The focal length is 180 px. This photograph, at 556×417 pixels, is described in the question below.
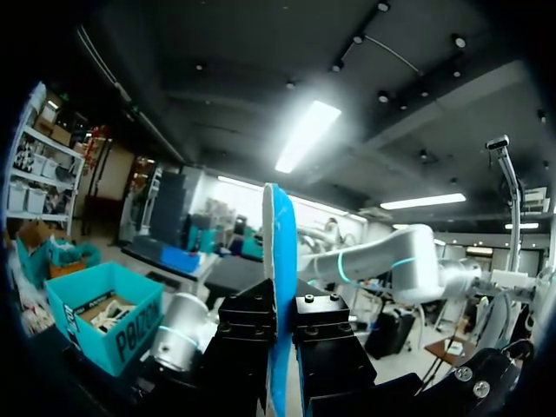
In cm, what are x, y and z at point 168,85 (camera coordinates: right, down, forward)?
(-193.0, -216.1, 207.6)

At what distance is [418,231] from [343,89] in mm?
2140

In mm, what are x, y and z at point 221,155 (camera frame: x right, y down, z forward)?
(-1689, -1588, 4619)

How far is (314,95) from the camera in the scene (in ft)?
6.634

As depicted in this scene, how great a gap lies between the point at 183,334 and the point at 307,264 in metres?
0.421

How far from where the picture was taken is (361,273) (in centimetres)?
43.1

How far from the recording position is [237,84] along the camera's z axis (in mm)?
2090

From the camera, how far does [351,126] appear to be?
7.824 ft

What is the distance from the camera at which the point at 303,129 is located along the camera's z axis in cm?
202.1

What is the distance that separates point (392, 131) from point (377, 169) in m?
1.523

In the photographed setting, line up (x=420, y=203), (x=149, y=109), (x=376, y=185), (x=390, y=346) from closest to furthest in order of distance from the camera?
(x=390, y=346) → (x=149, y=109) → (x=420, y=203) → (x=376, y=185)

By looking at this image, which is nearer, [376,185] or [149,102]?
[149,102]

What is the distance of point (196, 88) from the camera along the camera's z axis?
2.163 m

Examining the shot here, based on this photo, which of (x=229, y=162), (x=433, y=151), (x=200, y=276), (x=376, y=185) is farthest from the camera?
(x=229, y=162)

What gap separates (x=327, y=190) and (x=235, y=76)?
3633 millimetres

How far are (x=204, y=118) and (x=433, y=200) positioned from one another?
4840 millimetres

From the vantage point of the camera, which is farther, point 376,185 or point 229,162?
point 229,162

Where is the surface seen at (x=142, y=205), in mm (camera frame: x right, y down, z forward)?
(-3109, -179, 3168)

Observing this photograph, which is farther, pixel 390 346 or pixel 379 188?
pixel 379 188

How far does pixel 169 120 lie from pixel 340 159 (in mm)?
3568

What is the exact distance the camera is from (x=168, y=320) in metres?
0.309

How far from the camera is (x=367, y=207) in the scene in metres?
4.805

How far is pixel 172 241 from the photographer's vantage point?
1524mm
